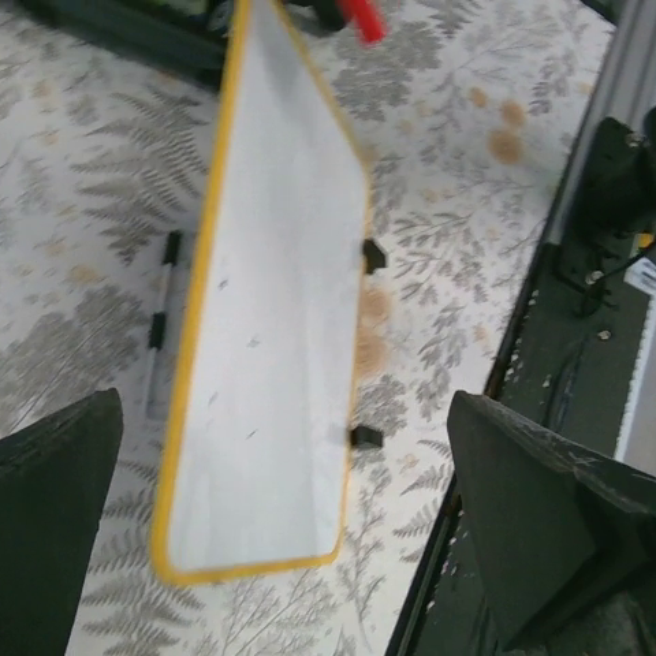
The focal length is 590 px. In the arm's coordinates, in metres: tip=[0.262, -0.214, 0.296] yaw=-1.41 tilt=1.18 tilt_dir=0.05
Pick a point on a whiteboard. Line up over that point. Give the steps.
Whiteboard: at (253, 470)
Going straight down, the gripper lands at: (219, 452)
Offset right in the picture ~ 0.021 m
Offset up in the picture ~ -0.005 m
Picture right, in the arm's axes = (cos(yaw), sin(yaw)) = (cos(-1.41), sin(-1.41)) = (0.160, -0.987)
Picture up, in the arm's axes = (-sin(yaw), cos(yaw)) = (0.987, 0.160)
Move = offset right * picture right + offset up * picture up = 0.021 * (0.160, -0.987) + (-0.005) * (0.987, 0.160) = (-0.002, -0.022) m
Goal = tip + move = (0.262, -0.214) + (-0.002, -0.022) = (0.260, -0.236) m
Distance to move = sqrt((-0.002)**2 + (-0.022)**2) = 0.022 m
Lined up before moving (within 0.02 m)? 0.022 >= 0.02, so no
